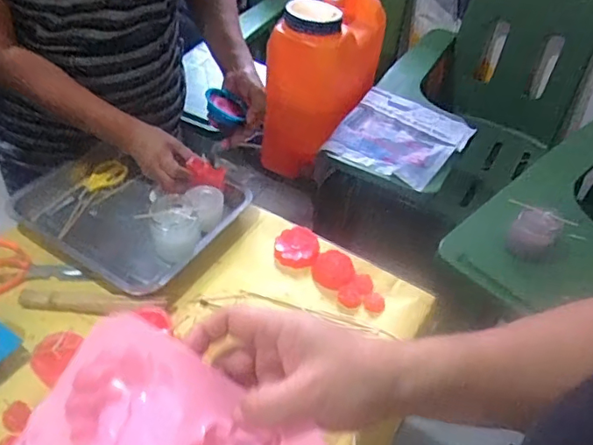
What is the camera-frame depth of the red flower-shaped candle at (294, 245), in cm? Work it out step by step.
Edge pixels: (274, 247), (319, 247)
Actual size across the line of sight ≈ 6.9 cm
Apparent size = 319 − 274 = 45 px
Focal length ≈ 530 px
Distance = focal length × actual size / apparent size = 530 × 6.9 / 45 = 81.3 cm
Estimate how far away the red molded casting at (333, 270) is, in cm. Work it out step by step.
Edge pixels: (311, 270), (355, 270)
Actual size across the line of sight ≈ 6.5 cm
Apparent size = 355 − 311 = 44 px
Distance = focal length × actual size / apparent size = 530 × 6.5 / 44 = 78.3 cm
